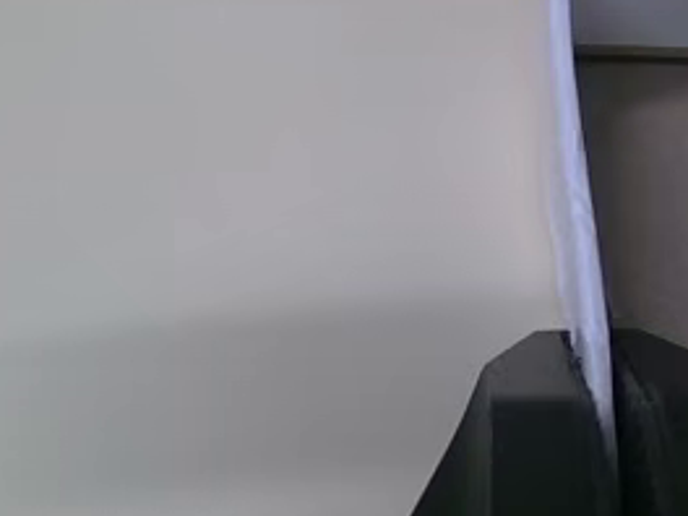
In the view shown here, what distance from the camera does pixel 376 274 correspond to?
107 mm

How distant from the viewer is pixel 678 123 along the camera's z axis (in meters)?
0.109

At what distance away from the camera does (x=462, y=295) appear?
0.339ft

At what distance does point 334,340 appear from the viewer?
106mm

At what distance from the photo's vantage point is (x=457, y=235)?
0.346 ft

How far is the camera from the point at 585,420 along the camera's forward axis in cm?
7.3

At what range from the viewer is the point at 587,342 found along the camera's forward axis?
0.264 feet
